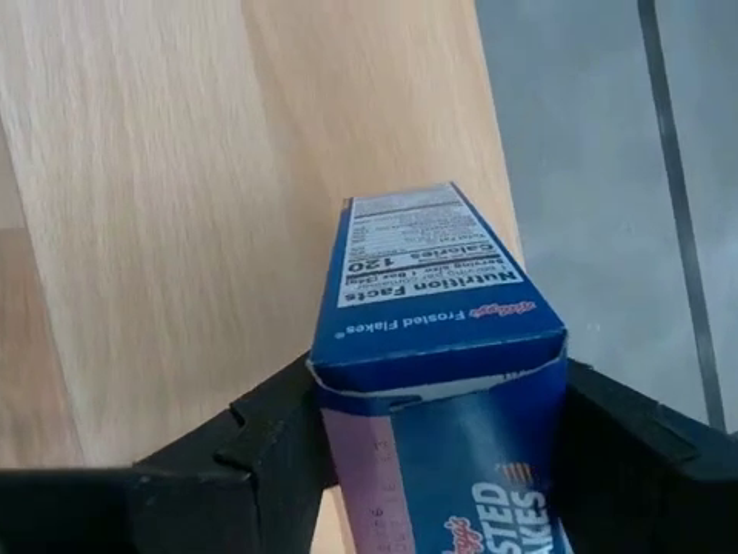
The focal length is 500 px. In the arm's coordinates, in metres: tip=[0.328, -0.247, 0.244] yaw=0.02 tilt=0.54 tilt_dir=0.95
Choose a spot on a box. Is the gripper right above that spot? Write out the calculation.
Box: pixel (437, 353)
Going straight down, the gripper lands at: (435, 361)
Gap right in the picture ≈ -0.013 m
Gap up in the picture ≈ 0.005 m
Picture right, in the arm's axes = (cos(yaw), sin(yaw)) = (cos(0.02), sin(0.02)) = (1.000, 0.020)
Picture up, in the arm's axes = (-sin(yaw), cos(yaw)) = (-0.020, 1.000)
Move = gap right × picture right + gap up × picture up = -0.013 × (1.000, 0.020) + 0.005 × (-0.020, 1.000) = (-0.013, 0.005) m
Target = tip + move = (0.328, -0.247) + (-0.013, 0.005) = (0.315, -0.242) m
Distance to move = √((-0.013)² + 0.005²) = 0.014 m
Lined up (within 0.02 m)? 0.014 < 0.02, so yes
